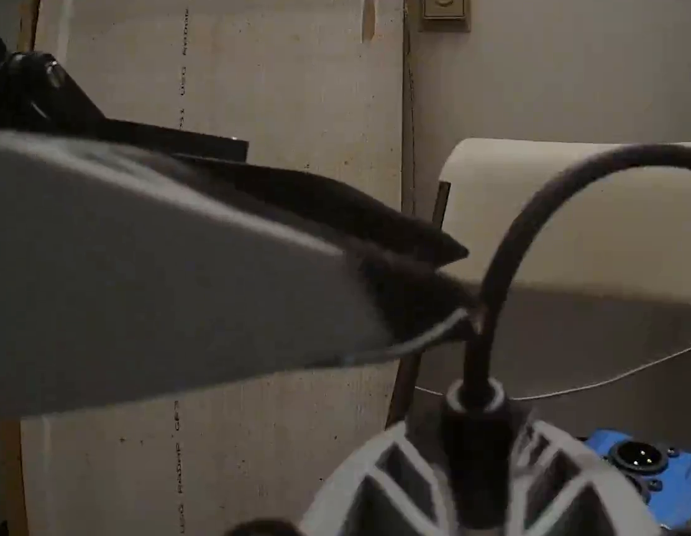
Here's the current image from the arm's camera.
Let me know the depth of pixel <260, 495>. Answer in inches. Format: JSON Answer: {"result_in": 36.9}
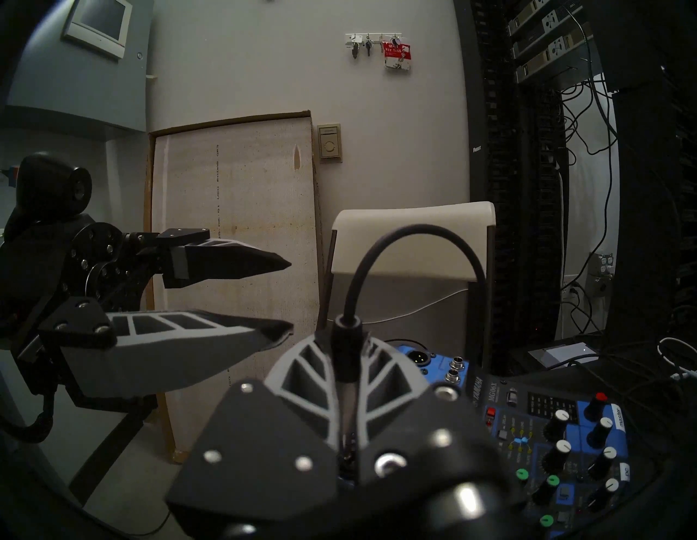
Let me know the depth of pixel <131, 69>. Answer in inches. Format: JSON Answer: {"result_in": 29.2}
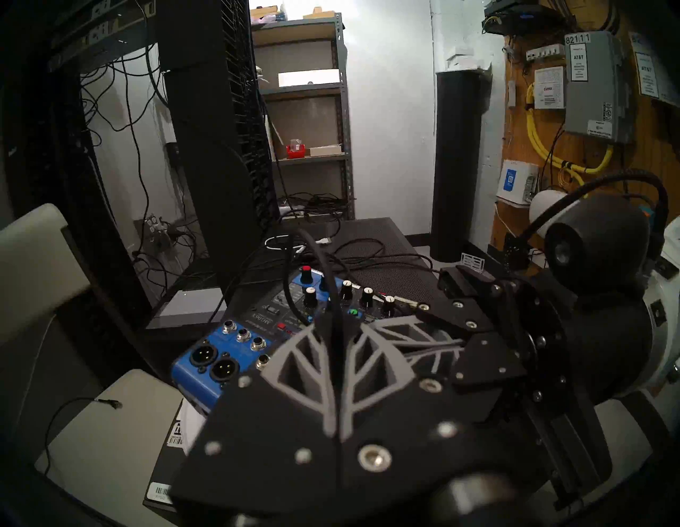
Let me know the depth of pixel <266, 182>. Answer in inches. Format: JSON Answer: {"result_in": 30.2}
